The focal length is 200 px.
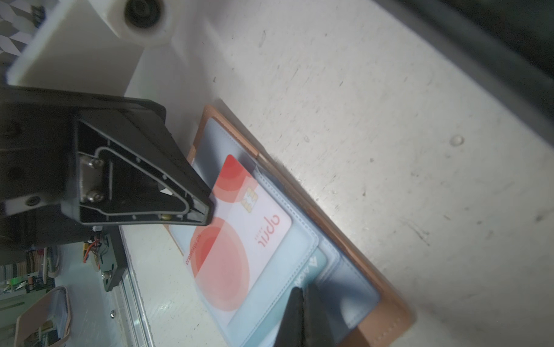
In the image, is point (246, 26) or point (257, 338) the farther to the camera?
point (246, 26)

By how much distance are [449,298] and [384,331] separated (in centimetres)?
2.8

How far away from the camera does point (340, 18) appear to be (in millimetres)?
93

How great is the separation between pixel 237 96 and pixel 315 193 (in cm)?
7.6

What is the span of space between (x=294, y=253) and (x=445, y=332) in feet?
0.199

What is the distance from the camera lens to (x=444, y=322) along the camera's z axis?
0.221ft

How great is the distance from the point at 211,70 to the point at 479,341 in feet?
0.603

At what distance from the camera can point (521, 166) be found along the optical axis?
0.058 metres

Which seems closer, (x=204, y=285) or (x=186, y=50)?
(x=204, y=285)

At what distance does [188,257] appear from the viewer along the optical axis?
14.3 centimetres

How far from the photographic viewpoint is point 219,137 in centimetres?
13.4

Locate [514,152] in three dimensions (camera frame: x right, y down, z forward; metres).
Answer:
(0.073, -0.006, 0.059)

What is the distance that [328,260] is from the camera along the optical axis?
87 millimetres

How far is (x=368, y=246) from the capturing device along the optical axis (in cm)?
8.3

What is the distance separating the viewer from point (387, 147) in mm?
80

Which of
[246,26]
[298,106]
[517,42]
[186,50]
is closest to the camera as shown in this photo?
[517,42]

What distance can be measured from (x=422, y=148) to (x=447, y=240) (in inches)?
1.23

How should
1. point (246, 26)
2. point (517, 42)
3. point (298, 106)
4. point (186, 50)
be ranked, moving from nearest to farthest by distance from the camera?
point (517, 42), point (298, 106), point (246, 26), point (186, 50)

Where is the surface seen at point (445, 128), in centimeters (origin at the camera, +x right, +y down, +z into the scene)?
(5.9, -1.5, 6.9)

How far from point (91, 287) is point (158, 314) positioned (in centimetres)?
22.2

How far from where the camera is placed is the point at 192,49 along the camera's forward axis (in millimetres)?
161

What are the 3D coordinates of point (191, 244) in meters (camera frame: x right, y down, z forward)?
(-0.059, 0.046, 0.143)

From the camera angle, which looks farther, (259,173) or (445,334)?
(259,173)
